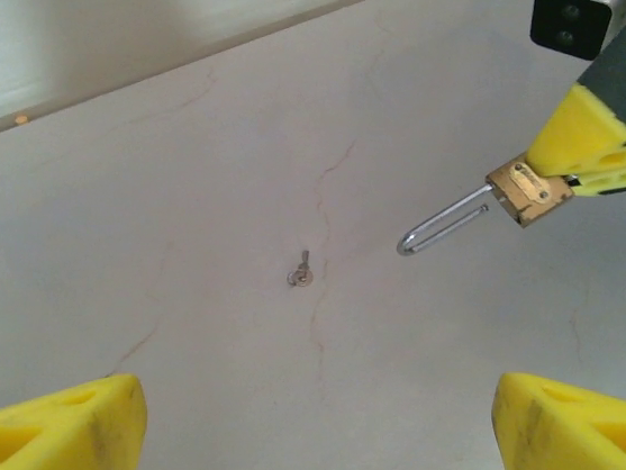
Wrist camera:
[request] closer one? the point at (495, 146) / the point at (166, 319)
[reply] The point at (166, 319)
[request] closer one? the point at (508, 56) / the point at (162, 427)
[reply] The point at (162, 427)
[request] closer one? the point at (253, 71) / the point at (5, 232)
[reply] The point at (5, 232)
